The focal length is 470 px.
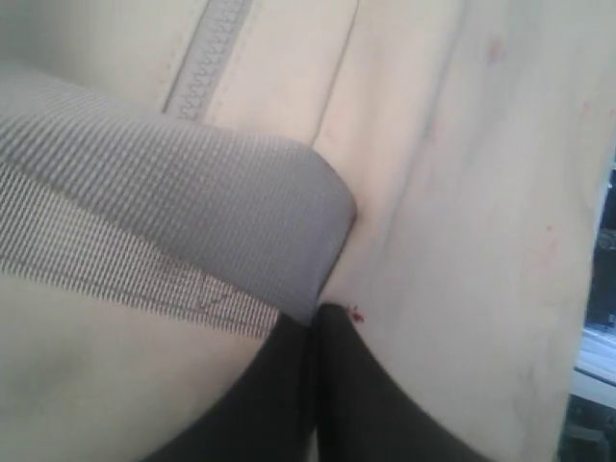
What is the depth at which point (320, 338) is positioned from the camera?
10.0 cm

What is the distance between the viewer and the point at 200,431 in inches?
2.58

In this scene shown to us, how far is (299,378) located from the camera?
8.4cm

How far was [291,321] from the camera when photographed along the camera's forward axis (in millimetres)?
104

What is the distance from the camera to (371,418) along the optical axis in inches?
2.79

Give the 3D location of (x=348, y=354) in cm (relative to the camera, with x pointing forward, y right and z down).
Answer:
(9.1, 0.8, 2.8)

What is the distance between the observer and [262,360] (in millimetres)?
88

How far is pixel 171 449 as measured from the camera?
0.06 meters

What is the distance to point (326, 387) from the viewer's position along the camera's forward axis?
0.09 meters

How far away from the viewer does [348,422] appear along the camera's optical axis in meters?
0.07

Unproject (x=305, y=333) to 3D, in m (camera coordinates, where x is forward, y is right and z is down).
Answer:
(0.101, 0.000, 0.026)

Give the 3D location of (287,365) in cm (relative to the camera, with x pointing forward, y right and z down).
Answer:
(8.6, -0.3, 2.8)
